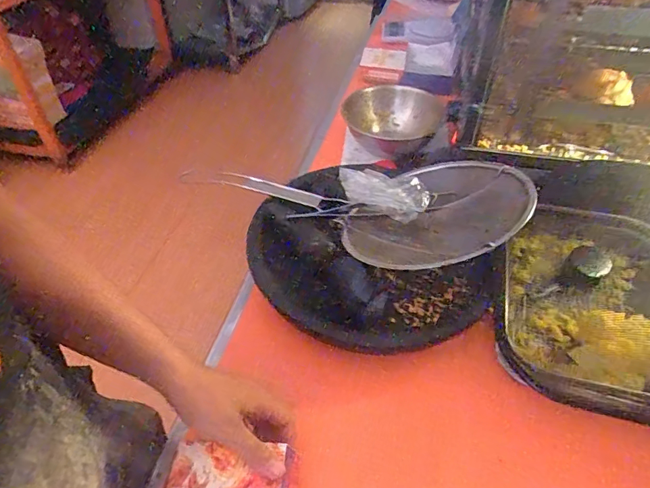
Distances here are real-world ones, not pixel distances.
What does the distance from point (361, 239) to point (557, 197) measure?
316 mm

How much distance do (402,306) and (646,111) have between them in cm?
45.2

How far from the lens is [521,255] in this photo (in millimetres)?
660

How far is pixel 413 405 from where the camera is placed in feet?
1.773

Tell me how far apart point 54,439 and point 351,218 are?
0.420 m

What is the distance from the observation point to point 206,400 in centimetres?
41.4

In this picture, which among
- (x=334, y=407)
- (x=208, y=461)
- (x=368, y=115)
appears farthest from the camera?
(x=368, y=115)

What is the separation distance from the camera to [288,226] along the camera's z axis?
2.035ft

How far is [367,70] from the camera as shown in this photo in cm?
111.4

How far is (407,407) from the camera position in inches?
21.33

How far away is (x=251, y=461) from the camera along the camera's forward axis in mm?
399

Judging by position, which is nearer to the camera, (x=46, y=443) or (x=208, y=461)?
(x=46, y=443)

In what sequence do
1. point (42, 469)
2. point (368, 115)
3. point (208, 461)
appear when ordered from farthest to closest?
point (368, 115) → point (208, 461) → point (42, 469)

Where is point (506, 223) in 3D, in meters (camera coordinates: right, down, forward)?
(0.219, -0.025, 0.538)

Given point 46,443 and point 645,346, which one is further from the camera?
point 645,346

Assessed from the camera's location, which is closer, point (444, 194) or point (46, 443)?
point (46, 443)

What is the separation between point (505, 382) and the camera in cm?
52.0

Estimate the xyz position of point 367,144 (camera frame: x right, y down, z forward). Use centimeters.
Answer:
(8.2, -19.3, 87.1)

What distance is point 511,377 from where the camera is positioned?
1.706ft

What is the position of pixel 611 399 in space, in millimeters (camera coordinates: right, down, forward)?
(304, 165, 473)

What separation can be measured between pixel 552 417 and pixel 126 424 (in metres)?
0.453

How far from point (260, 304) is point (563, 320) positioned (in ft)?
1.309

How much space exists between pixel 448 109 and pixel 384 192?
13.63 inches
